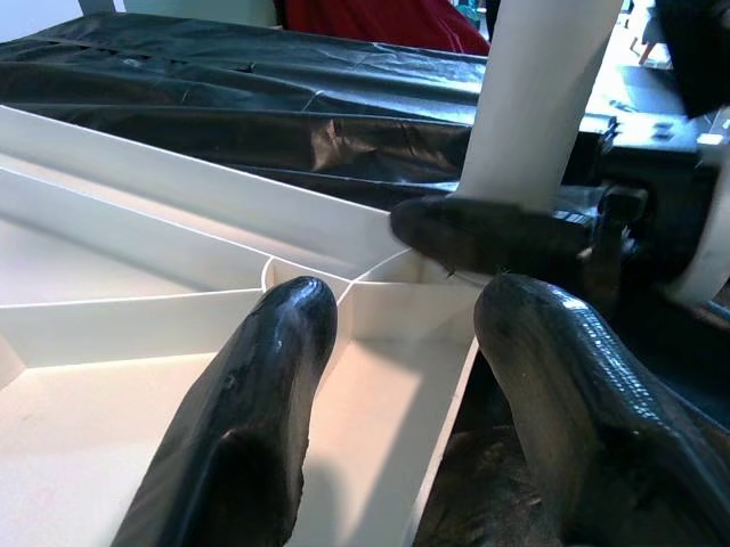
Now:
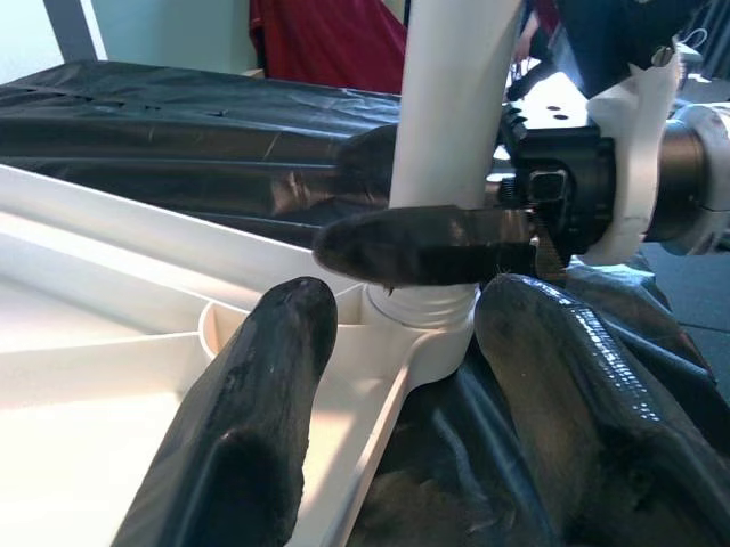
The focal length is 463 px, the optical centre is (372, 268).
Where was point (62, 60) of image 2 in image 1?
[81, 13]
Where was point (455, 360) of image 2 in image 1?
hidden
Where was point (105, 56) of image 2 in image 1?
[123, 8]
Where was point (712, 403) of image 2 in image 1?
out of view
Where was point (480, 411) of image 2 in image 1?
hidden
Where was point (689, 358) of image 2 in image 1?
out of view
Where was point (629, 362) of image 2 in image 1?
on the gripper
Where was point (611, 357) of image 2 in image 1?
on the gripper
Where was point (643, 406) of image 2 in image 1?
on the gripper
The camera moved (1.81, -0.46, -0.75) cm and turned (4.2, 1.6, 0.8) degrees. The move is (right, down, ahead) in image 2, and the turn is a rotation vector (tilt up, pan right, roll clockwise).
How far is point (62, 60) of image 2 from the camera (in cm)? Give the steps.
Match in image 1: (81, 13)
Lens distortion: small
With the camera's turn undone = (81, 13) rotated by (-4.2, -1.6, -0.8) degrees = (70, 56)
Shift in x = 70 − 62 = 8 px, too small to triangulate
Depth by eye ≈ 70.8 cm
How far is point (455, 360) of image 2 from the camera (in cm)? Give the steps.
Match in image 1: hidden, so can't triangulate
Depth by eye ≈ 19.1 cm
